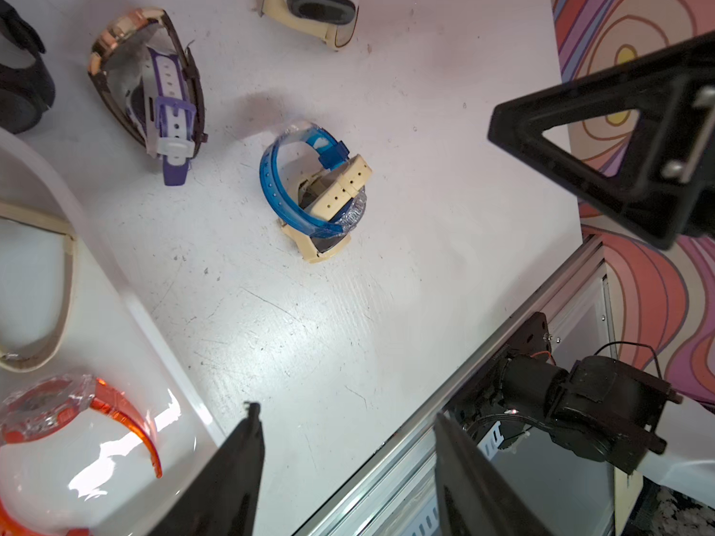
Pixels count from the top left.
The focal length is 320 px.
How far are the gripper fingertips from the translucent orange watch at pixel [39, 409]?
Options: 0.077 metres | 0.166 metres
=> 0.166 metres
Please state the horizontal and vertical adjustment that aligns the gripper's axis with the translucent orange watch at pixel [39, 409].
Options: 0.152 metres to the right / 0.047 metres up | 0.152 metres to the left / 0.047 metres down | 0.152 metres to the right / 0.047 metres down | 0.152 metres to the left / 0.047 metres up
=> 0.152 metres to the left / 0.047 metres down
